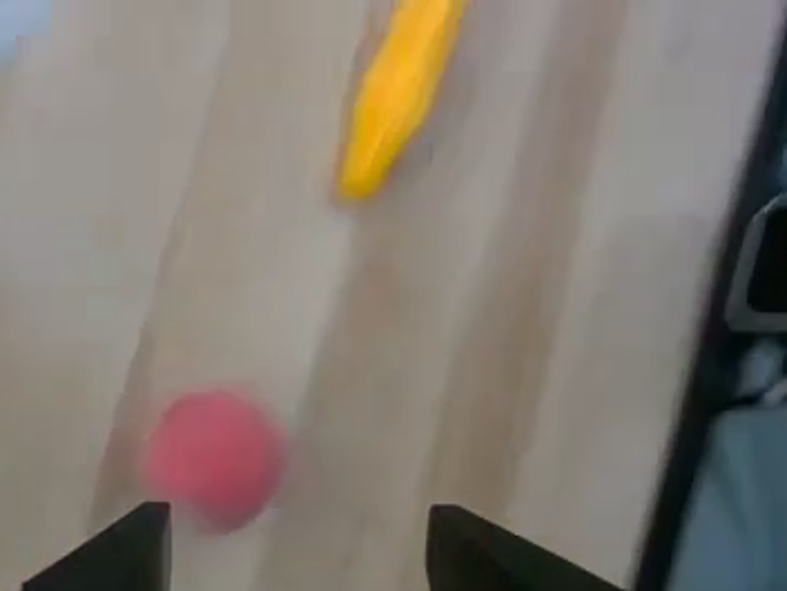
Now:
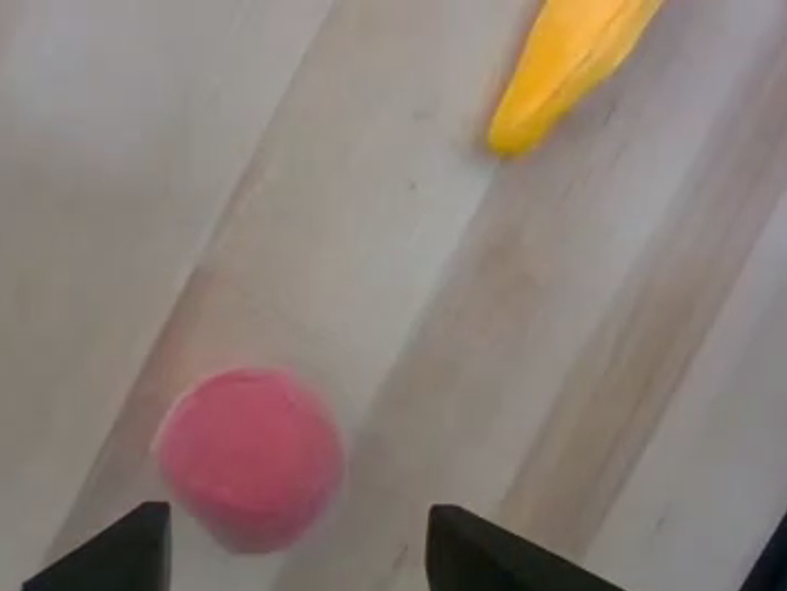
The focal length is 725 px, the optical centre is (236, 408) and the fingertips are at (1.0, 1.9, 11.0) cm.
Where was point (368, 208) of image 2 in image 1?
[264, 259]
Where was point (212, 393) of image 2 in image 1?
[177, 414]
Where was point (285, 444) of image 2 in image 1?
[234, 436]
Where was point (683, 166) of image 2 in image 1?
[501, 180]
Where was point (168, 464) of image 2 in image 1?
[151, 474]
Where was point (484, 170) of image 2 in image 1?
[346, 216]
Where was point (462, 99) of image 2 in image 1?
[316, 166]
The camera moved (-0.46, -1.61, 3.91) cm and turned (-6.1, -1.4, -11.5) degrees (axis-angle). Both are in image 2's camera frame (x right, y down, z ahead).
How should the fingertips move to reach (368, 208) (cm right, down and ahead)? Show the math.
Match in image 1: (264, 259)
Lens distortion: small
Corrected for the turn = (264, 259) rotated by (6.1, 1.4, 11.5) degrees = (321, 187)
Parallax in x = 321 − 368 = -47 px
Pixels from centre = 321 − 236 = 85 px
Depth = (focal length × move right − pixels from centre × move ahead) / parallax = (725 × (-0.46) − 85 × 3.91) / (-47) = (-333.5 − 332.35) / (-47) = -665.85 / (-47) = 14.2 cm
Right of the camera = (x − centre x) × depth / focal length = (368 − 236) × 14.2 / 725 = 2.6 cm
Down from the camera = (y − centre y) × depth / focal length = (208 − 408) × 14.2 / 725 = -3.9 cm
Offset = (right, down, depth) − fingertips = (2.6, -3.9, 14.2) − (1.0, 1.9, 11.0) = (1.6, -5.8, 3.2) cm
If I closed now, would that point be between the fingertips? no
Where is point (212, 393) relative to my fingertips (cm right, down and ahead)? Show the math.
Match in image 1: (177, 414)
Lens distortion: small
Corrected for the turn = (177, 414) rotated by (6.1, 1.4, 11.5) degrees = (202, 327)
Parallax in y = 327 − 393 = -66 px
Pixels from centre = 327 − 408 = -81 px
Depth = (focal length × move down − pixels from centre × move ahead) / parallax = (725 × (-1.61) − (-81) × 3.91) / (-66) = (-1167.25 − (-316.71)) / (-66) = -850.54 / (-66) = 12.9 cm
Right of the camera = (x − centre x) × depth / focal length = (212 − 236) × 12.9 / 725 = -0.4 cm
Down from the camera = (y − centre y) × depth / focal length = (393 − 408) × 12.9 / 725 = -0.3 cm
Offset = (right, down, depth) − fingertips = (-0.4, -0.3, 12.9) − (1.0, 1.9, 11.0) = (-1.4, -2.2, 1.9) cm
If I closed now, would that point be between the fingertips? no
